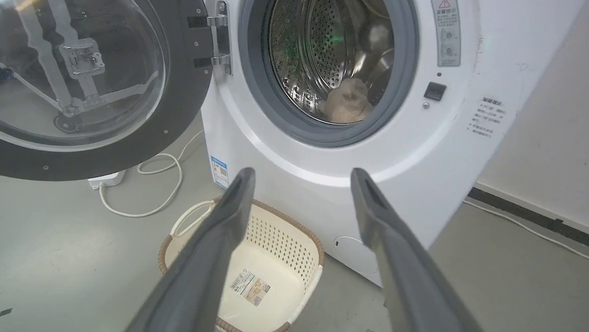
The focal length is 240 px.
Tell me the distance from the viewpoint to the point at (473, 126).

~300 millimetres.

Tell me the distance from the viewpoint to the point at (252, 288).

~569 millimetres.

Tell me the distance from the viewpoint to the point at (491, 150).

~301 millimetres.

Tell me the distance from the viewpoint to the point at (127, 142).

~468 millimetres.

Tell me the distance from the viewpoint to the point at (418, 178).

~378 millimetres.

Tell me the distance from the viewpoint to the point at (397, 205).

~424 millimetres.

